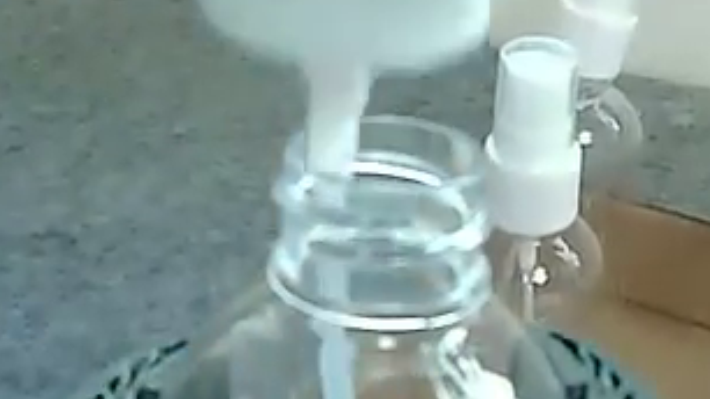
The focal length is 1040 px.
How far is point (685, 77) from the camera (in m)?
0.479
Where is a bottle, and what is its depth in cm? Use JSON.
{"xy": [541, 247], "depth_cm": 24.3}
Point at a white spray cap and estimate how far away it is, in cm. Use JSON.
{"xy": [534, 158], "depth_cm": 22.9}
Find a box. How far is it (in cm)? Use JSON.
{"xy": [690, 281], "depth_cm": 34.2}
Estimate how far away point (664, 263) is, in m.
0.344
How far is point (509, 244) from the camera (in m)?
0.243
